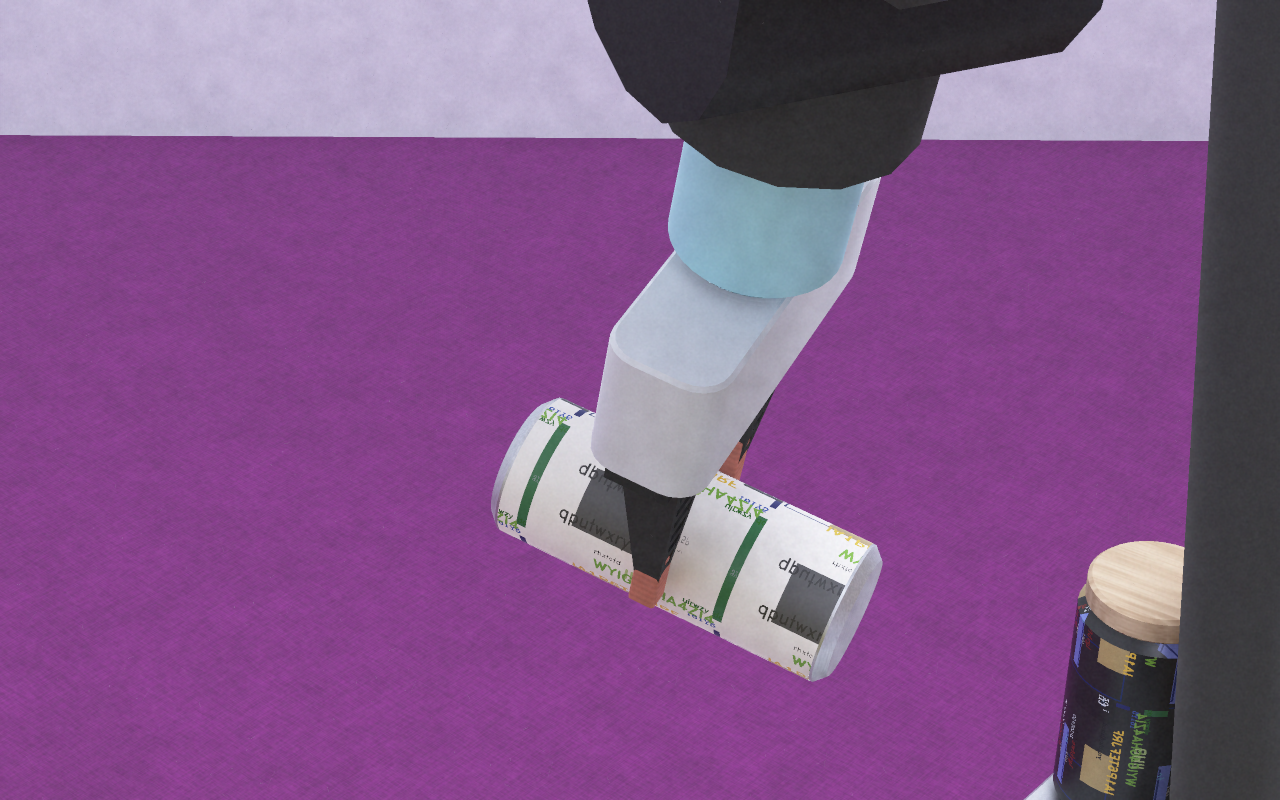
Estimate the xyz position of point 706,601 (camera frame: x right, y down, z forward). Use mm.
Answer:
(23, 70, 791)

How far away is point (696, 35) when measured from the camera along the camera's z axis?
0.59 metres

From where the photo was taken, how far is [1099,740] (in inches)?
46.72

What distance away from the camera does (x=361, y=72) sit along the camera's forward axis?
3556 millimetres

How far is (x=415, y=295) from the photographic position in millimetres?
3177

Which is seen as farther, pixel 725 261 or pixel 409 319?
pixel 409 319

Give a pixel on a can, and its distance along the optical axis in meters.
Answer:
(720, 557), 0.787 meters

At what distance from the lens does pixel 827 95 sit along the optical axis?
61.6 cm

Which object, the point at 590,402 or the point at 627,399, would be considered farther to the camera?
the point at 590,402

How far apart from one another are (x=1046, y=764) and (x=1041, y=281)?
1.05 m

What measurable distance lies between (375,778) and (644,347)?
5.612ft

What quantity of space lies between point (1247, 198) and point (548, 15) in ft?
10.33

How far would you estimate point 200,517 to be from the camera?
2709mm

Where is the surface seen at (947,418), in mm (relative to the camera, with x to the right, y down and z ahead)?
(393, 24, 2921)

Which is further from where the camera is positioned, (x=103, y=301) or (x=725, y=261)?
(x=103, y=301)

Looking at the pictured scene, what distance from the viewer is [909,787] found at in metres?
2.32

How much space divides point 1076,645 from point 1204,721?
2.377ft

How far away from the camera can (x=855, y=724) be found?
7.877 ft
